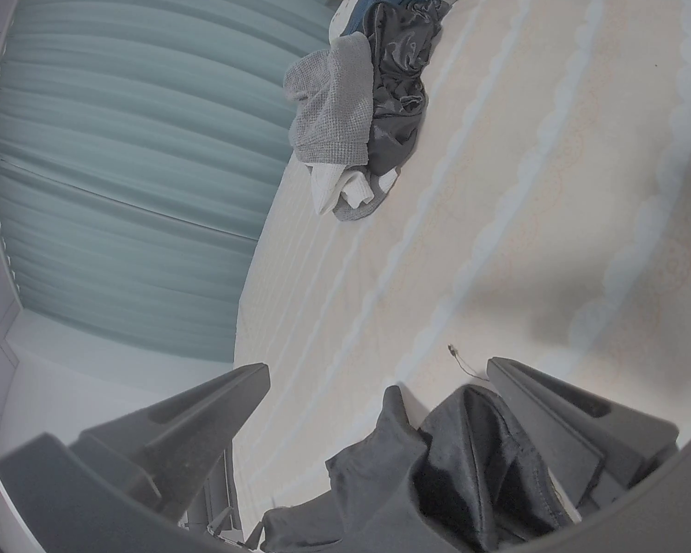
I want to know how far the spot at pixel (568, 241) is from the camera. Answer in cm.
9.1
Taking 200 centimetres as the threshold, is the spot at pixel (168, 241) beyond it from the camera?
nope
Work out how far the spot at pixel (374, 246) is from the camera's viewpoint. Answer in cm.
25.5
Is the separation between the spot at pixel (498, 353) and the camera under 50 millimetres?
nope
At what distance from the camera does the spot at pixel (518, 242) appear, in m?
0.118
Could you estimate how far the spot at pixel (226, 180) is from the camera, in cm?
134.3
